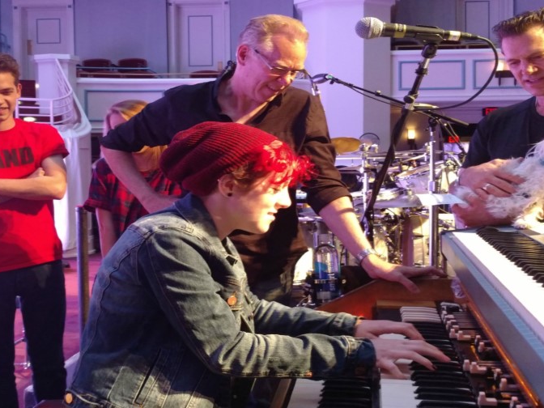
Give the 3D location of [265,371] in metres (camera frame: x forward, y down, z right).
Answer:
(1.44, 0.35, -0.01)

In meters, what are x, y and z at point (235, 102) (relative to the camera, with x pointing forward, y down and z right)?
(2.47, -0.36, -0.13)

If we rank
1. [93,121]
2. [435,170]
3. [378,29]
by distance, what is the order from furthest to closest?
[93,121], [435,170], [378,29]

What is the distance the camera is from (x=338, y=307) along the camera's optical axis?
2112mm

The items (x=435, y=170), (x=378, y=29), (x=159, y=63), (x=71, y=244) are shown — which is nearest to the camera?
(x=378, y=29)

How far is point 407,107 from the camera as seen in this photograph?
8.52 ft

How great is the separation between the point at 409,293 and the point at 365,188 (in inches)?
175

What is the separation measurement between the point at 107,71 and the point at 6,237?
41.5ft

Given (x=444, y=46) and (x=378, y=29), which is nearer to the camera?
(x=378, y=29)

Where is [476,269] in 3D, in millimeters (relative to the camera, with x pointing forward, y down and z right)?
(1495, 142, 446)

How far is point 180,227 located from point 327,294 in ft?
4.00

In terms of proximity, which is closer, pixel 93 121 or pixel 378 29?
pixel 378 29

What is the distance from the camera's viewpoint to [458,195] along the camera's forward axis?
2.24 metres

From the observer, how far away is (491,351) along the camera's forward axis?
155 centimetres

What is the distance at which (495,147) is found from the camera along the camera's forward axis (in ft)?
8.30

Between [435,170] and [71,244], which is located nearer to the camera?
[435,170]

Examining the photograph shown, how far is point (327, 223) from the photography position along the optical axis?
2.39m

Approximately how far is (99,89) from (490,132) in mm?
11263

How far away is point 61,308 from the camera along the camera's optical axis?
3.23 m

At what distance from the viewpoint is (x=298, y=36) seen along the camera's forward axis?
2326 millimetres

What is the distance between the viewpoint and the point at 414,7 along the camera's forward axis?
1527 cm

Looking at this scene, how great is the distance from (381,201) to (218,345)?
4383mm

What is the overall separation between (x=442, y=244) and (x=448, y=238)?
0.13m
